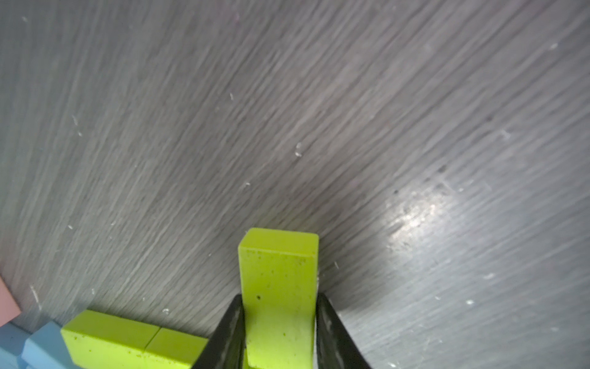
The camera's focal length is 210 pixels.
Q1. in my own camera frame should I move up or down so I'm pointing straight at the short matte lime-green brick near x=277, y=254
Answer in a sentence.
A1. Go up.

Q2. Which direction along each gripper axis, and how far, to get the fingertips on the small end block near x=173, y=351 (cm)? Answer in a sentence.
A2. Shift 6.3 cm to the left, 3.9 cm down and 0.1 cm forward.

Q3. Work out how far left or right the short matte lime-green brick near x=277, y=254 is from the claw. [cm] Tell me briefly.
A3. Looks like 0.4 cm to the left.

